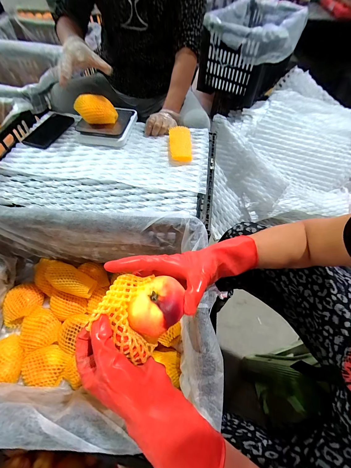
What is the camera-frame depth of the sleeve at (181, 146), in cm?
58.8
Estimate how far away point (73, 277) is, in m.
0.488
